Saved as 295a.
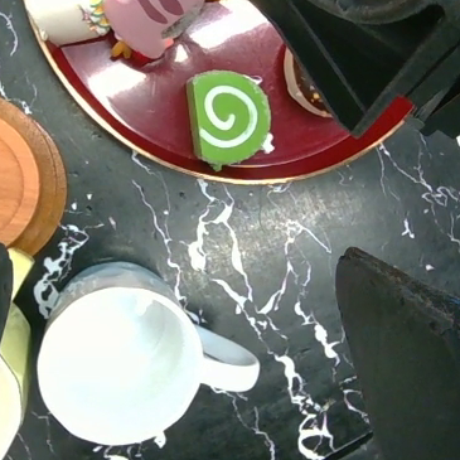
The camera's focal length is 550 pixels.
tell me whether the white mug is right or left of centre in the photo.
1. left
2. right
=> 1
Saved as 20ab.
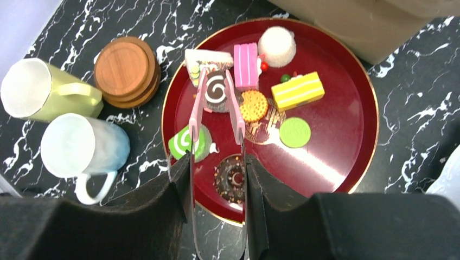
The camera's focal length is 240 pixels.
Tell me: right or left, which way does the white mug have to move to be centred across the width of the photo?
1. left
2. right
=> 2
